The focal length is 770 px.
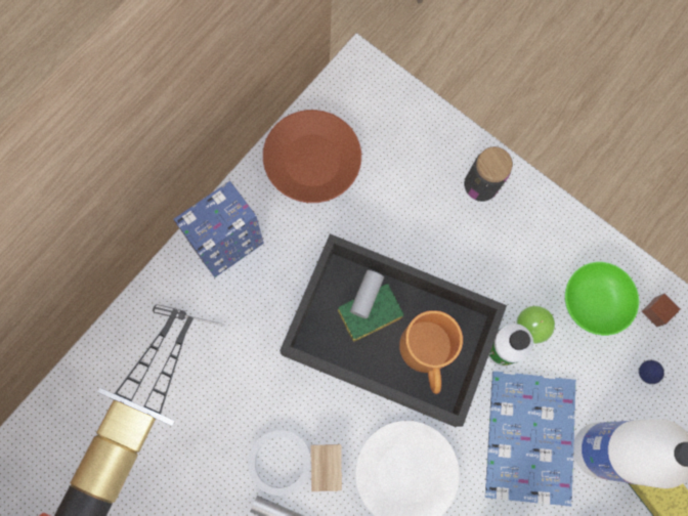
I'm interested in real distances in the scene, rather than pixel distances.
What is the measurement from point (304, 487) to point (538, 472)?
36.7 cm

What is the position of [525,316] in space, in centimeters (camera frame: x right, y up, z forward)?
(28.9, -9.4, 123.0)

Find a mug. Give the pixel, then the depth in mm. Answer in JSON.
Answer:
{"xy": [431, 344], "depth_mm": 1256}

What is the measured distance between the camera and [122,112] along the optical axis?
1.014m

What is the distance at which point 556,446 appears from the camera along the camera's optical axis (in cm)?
122.4

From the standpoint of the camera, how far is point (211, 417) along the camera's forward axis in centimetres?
122.5

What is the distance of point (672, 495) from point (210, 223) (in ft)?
2.670

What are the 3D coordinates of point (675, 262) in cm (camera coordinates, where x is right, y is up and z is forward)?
(92.9, -1.3, 215.9)

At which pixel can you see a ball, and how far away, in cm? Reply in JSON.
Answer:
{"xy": [651, 372], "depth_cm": 122.6}

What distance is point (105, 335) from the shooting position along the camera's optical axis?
1.249 meters

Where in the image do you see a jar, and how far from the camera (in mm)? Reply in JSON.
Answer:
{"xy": [488, 173], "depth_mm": 1212}

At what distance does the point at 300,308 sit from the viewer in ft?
3.915

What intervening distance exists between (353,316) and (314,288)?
82 mm

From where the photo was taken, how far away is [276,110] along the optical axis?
5.003 ft

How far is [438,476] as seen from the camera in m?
1.210

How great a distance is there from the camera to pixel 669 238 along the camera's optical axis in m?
2.174

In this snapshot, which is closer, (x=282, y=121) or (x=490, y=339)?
(x=490, y=339)

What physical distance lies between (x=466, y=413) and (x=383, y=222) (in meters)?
0.346

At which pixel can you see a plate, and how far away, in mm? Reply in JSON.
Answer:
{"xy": [407, 471], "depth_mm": 1213}

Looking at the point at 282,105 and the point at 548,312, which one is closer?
the point at 548,312
